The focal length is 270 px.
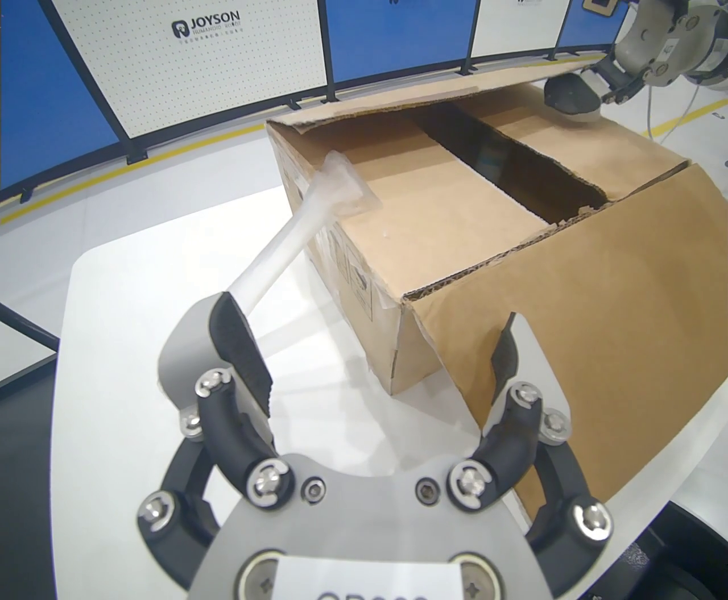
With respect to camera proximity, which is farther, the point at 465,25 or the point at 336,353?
the point at 465,25

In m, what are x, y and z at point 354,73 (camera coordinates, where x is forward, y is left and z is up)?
(2.101, 0.117, 1.824)

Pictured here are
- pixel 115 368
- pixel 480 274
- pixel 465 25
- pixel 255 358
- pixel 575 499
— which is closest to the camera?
pixel 575 499

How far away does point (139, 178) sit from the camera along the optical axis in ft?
5.244

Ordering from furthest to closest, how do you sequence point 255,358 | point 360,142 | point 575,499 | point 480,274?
point 360,142
point 480,274
point 255,358
point 575,499

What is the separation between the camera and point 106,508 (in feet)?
0.696

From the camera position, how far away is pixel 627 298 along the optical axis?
5.28 inches

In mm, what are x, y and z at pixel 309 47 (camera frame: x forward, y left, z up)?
(1842, 425, 1807)

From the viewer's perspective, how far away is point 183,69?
5.194 ft

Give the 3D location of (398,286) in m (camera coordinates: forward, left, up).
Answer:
(0.136, -0.015, 0.007)

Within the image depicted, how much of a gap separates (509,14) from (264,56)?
231.2cm

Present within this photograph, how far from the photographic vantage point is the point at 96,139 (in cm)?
155.6

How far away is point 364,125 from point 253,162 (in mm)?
1779

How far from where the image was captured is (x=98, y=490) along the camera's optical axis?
21.9 cm

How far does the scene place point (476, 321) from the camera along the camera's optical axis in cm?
12.5

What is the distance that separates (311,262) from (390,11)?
2623 millimetres

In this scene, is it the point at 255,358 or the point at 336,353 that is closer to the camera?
the point at 255,358

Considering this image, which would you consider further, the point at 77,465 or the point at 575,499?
the point at 77,465

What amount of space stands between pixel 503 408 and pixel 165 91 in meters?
2.443

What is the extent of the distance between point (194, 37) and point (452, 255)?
92.28 inches

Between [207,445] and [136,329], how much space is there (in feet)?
1.104

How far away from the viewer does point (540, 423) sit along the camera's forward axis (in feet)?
0.245

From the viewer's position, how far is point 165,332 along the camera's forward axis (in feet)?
1.015
